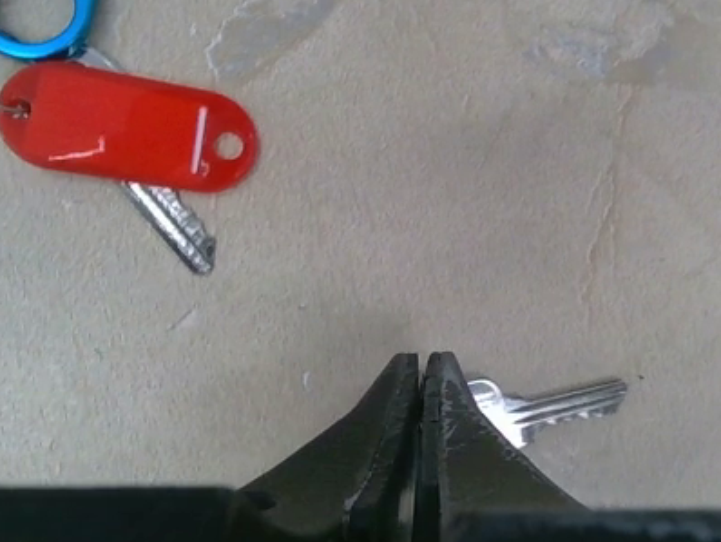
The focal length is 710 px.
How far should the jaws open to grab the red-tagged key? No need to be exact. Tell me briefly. 2 centimetres or so.
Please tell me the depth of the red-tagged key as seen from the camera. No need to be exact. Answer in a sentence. The red-tagged key sits about 14 centimetres away.
